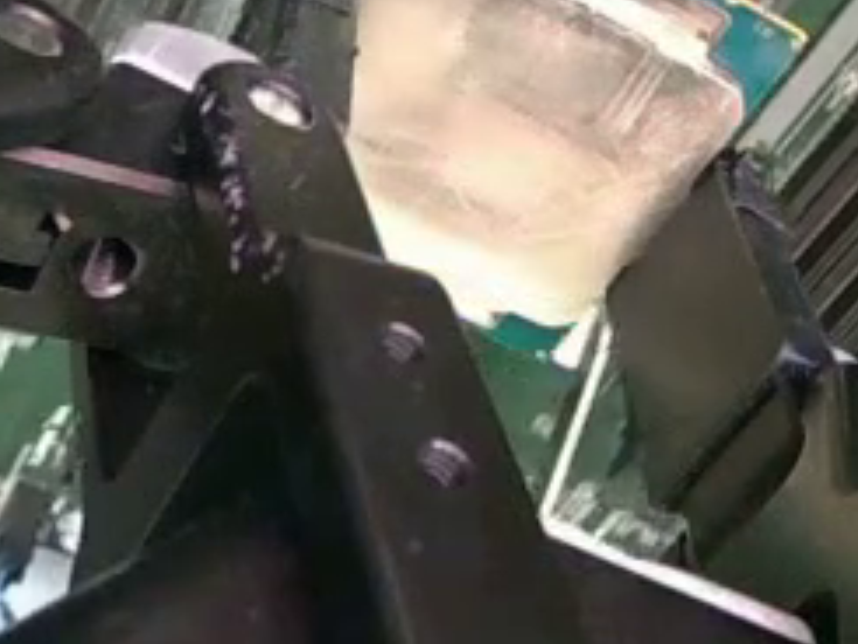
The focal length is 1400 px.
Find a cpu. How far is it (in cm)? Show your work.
Position in the image: (537, 71)
Edges: (354, 7), (675, 200)
Size in pixels = sqrt((675 - 354)^2 + (200 - 7)^2) = 375 px
Physical size ≈ 4.1 cm
Distance = focal length * physical size / size in pixels = 1400 * 4.1 / 375 = 15.3 cm
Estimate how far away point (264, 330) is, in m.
0.09
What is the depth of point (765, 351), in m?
0.13
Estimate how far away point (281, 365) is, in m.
0.09
